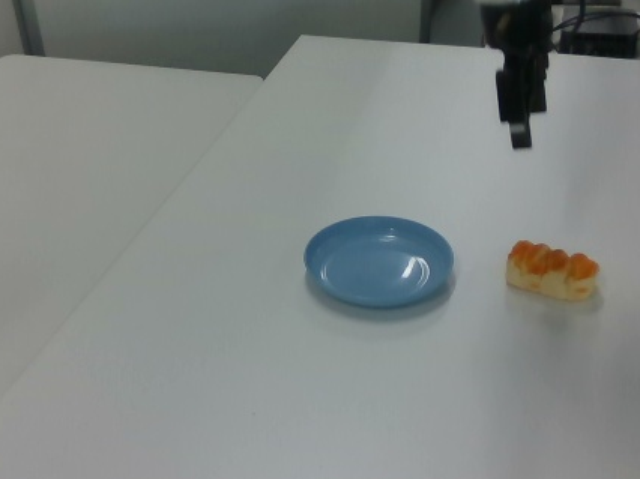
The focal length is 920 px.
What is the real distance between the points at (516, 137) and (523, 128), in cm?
1.4
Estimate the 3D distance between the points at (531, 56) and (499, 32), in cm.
6.0
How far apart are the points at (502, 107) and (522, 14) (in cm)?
10.0
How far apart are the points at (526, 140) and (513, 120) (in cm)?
4.0
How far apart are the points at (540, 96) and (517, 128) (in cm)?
9.8
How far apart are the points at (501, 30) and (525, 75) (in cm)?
5.9
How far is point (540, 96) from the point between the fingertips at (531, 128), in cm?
4.8
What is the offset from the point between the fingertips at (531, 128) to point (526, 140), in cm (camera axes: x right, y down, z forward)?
-2.1, 2.2, -4.9
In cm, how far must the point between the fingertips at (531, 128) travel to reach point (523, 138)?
5.9
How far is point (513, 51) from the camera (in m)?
1.01
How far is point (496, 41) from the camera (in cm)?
101.7
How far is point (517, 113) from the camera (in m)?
1.02
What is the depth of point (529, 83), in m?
1.03
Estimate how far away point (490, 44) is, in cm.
102.8
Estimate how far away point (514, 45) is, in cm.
100.8
